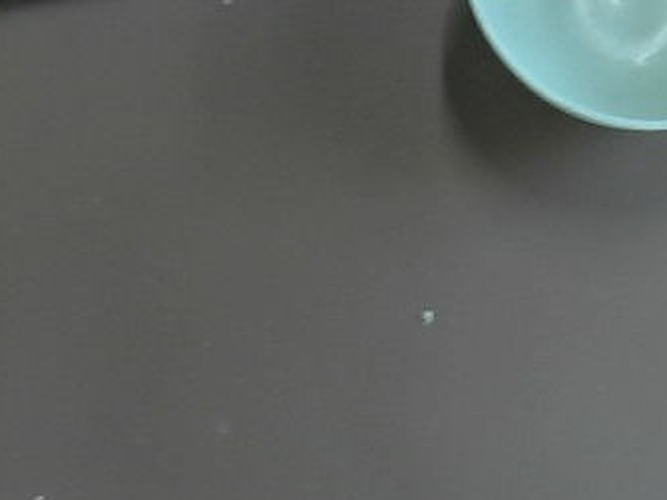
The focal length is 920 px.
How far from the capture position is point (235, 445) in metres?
0.386

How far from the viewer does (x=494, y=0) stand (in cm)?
33.3

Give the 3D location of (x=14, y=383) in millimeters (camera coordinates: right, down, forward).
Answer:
(-134, 57, 403)

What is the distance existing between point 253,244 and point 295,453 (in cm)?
8.9

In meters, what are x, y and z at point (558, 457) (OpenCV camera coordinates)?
(0.091, 0.084, 0.366)

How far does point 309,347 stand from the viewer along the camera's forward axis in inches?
15.14

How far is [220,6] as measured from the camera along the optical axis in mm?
400

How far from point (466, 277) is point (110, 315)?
15.1 centimetres

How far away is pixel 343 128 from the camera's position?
1.274ft

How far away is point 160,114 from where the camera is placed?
0.401m

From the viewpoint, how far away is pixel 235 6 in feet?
1.308

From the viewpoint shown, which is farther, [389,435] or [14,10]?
[14,10]

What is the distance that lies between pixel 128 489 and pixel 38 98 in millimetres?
170

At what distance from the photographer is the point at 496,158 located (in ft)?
1.239

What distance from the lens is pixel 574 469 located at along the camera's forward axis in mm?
364

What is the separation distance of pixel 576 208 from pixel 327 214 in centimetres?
10.3

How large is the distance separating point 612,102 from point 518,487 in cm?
15.7

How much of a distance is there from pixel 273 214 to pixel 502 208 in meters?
0.096

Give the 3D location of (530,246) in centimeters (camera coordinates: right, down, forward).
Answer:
(8.1, -0.2, 37.3)

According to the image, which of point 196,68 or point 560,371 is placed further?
point 196,68
